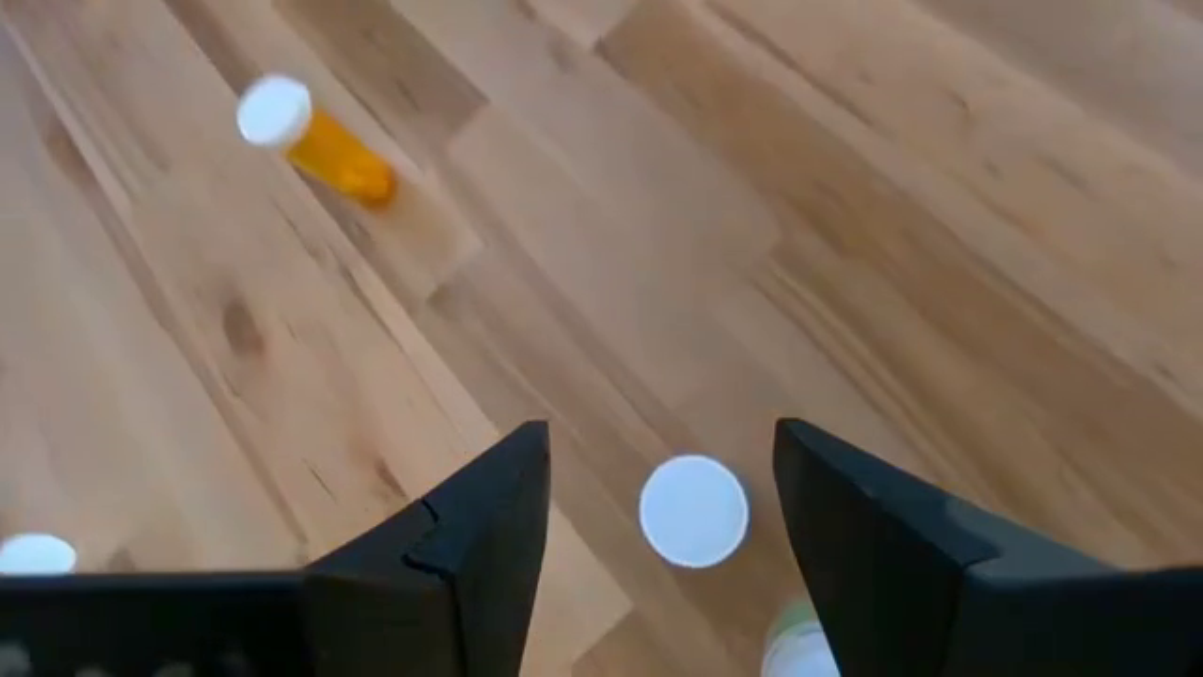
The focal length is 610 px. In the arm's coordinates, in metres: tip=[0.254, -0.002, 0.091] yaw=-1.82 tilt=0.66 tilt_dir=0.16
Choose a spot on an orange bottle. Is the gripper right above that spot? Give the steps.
Orange bottle: at (316, 143)
Going straight down, the gripper lands at: (738, 464)
Gap right in the image ≈ -0.142 m
Gap up in the image ≈ 0.117 m
Image right, in the arm's axes = (cos(yaw), sin(yaw)) = (cos(-1.82), sin(-1.82)) = (-0.247, -0.969)
Image up, in the arm's axes = (-sin(yaw), cos(yaw)) = (0.969, -0.247)
Move = gap right × image right + gap up × image up = -0.142 × (-0.247, -0.969) + 0.117 × (0.969, -0.247) = (0.148, 0.109) m
Target = tip + move = (0.254, -0.002) + (0.148, 0.109) = (0.402, 0.107) m
Length of the move = √(0.148² + 0.109²) = 0.184 m
Lined up (within 0.02 m)? 0.184 ≥ 0.02, so no
